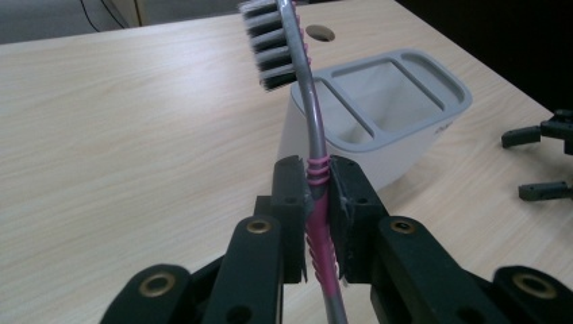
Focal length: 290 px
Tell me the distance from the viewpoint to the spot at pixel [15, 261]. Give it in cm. Approx. 20.9 cm.
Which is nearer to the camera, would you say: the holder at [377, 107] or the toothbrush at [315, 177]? The toothbrush.
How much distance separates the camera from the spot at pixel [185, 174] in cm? Approx. 27.4 cm.
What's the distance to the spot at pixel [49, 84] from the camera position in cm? Approx. 30.6 cm.
